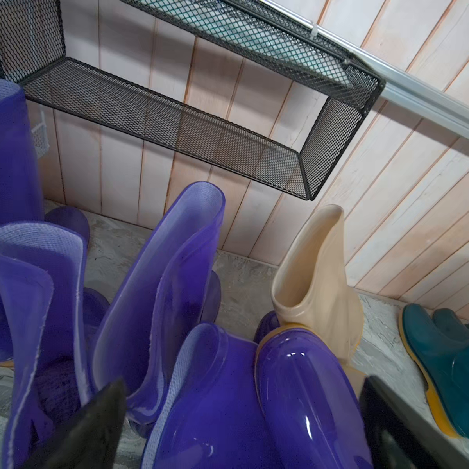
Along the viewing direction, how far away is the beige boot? roughly 256 millimeters
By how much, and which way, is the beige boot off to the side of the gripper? right by 69 millimeters
